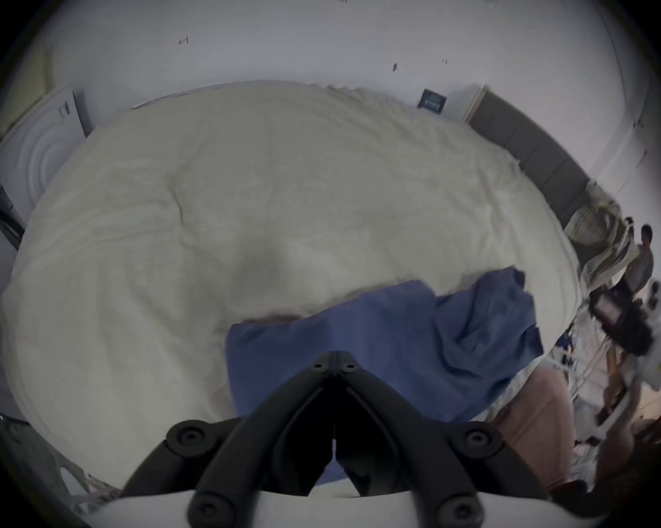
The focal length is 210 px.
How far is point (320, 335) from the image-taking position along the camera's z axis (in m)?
0.178

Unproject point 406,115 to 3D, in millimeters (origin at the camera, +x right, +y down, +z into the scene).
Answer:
(281, -553, 607)

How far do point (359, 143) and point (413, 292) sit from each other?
33.5cm

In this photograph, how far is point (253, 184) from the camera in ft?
0.886

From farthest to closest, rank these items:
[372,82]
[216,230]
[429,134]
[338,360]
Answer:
1. [372,82]
2. [429,134]
3. [216,230]
4. [338,360]

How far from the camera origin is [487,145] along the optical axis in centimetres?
71.5

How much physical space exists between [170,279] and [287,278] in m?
0.134

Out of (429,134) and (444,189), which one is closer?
(444,189)

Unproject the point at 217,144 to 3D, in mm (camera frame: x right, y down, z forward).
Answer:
(-213, -225, 309)

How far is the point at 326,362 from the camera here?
0.092 meters

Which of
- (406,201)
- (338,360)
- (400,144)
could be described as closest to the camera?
(338,360)

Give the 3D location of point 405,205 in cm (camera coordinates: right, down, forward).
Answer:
(12.1, -9.5, 31.3)

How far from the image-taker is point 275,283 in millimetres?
209

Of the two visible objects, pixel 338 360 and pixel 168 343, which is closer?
pixel 338 360

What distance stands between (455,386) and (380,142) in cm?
47.8

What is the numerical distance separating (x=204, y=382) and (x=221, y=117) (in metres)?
0.538

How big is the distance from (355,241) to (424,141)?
465 millimetres

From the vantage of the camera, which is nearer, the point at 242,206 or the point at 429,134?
the point at 242,206

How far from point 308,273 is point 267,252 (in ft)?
0.171

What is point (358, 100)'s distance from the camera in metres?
0.582

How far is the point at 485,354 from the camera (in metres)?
0.180

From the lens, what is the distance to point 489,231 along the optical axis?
1.111 feet

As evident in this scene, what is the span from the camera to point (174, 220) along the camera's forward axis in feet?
0.706
